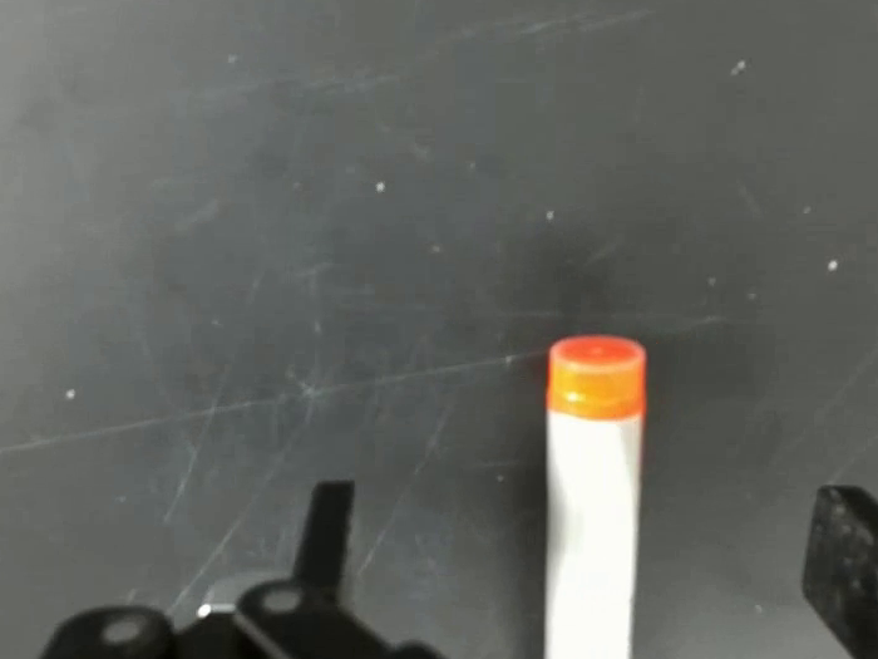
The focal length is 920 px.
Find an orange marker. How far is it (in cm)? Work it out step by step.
Position in the image: (595, 529)
Endpoints: (547, 531), (637, 534)
Span in the image = √((637 − 547)² + (534 − 531)²) = 90 px
Real span ≈ 1.6 cm
Depth = focal length × real span / span in the image = 920 × 1.6 / 90 = 16.4 cm
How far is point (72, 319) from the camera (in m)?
0.157
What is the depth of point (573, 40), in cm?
14.6
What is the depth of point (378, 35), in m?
0.143
